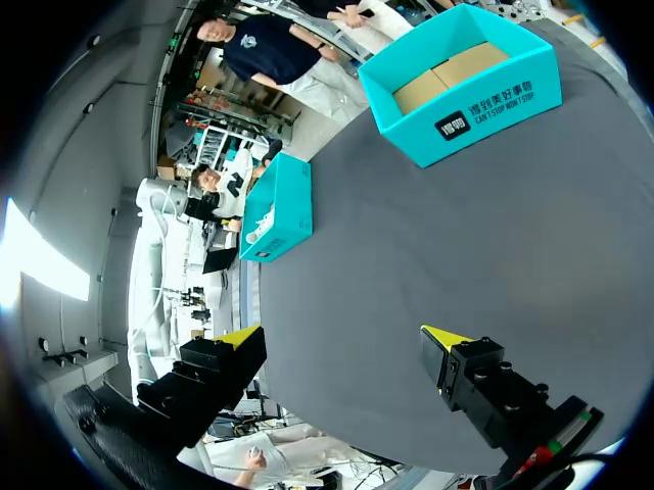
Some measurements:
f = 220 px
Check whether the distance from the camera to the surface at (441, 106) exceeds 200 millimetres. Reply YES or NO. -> YES.
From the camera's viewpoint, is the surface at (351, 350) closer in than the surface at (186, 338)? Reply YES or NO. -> YES.
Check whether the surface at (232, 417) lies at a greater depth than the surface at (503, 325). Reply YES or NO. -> YES.
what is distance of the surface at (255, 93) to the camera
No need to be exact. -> About 3486 millimetres.
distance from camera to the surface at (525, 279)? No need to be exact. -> About 236 millimetres.
